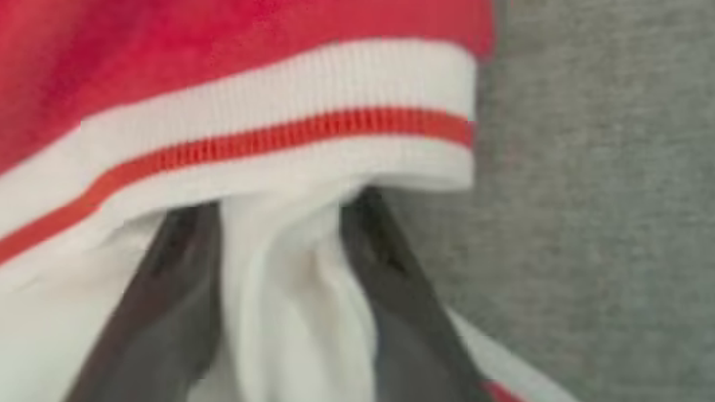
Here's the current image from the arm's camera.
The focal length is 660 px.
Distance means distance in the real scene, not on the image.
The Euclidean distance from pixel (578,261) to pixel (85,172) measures 0.068 metres.
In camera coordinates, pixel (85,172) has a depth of 0.092 metres.
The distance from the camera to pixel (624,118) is 0.089 metres.
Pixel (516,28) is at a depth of 0.091 metres.
